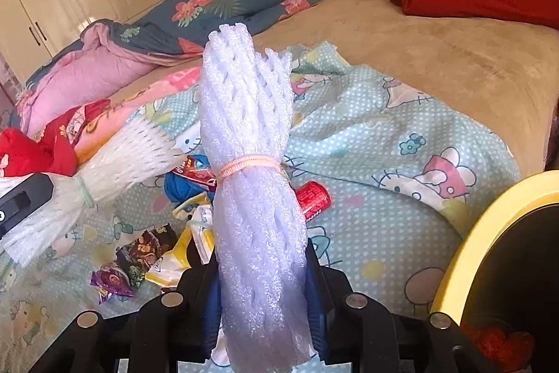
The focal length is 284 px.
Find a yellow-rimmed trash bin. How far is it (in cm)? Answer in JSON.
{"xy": [492, 215], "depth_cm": 14.2}
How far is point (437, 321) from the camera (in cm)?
6.3
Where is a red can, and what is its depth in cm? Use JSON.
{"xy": [313, 196], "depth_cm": 23.4}
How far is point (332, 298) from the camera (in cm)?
7.8
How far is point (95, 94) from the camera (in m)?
0.99
